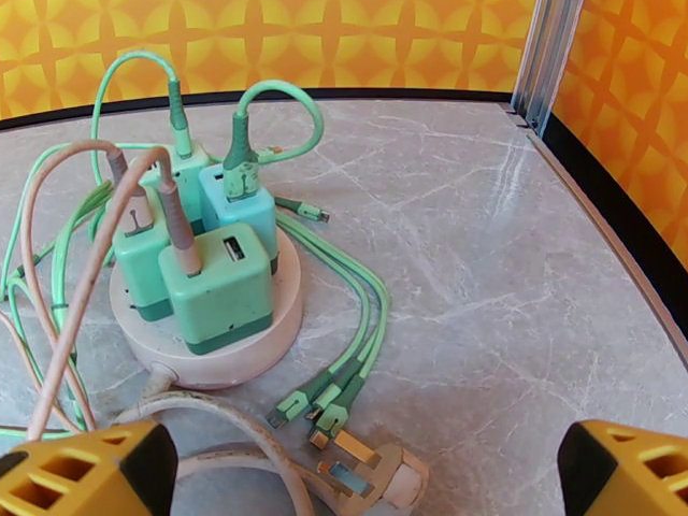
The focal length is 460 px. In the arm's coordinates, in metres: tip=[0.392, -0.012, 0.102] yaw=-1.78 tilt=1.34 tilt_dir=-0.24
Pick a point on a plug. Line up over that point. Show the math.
Plug: pixel (386, 483)
Going straight down, the gripper lands at: (350, 502)
Gap right in the picture ≈ 0.012 m
Gap up in the picture ≈ 0.007 m
Picture right, in the arm's axes = (cos(yaw), sin(yaw)) = (cos(-1.78), sin(-1.78)) = (-0.208, -0.978)
Picture up, in the arm's axes = (-sin(yaw), cos(yaw)) = (0.978, -0.208)
Move = gap right × picture right + gap up × picture up = 0.012 × (-0.208, -0.978) + 0.007 × (0.978, -0.208) = (0.004, -0.013) m
New position = tip + move = (0.392, -0.012) + (0.004, -0.013) = (0.396, -0.025) m
Distance to move = √(0.004² + (-0.013)²) = 0.014 m
Lined up to begin with (within 0.02 m)? 0.014 < 0.02, so yes
